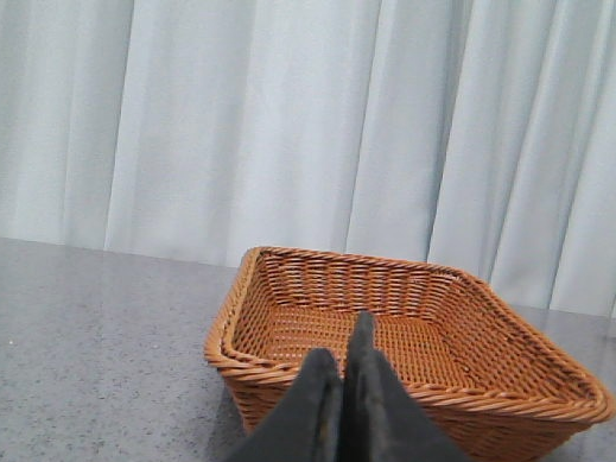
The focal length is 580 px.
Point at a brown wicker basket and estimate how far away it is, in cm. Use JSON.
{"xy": [483, 355], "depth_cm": 49.1}
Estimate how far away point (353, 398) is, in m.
0.101
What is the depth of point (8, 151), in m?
0.743
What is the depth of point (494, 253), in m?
0.820
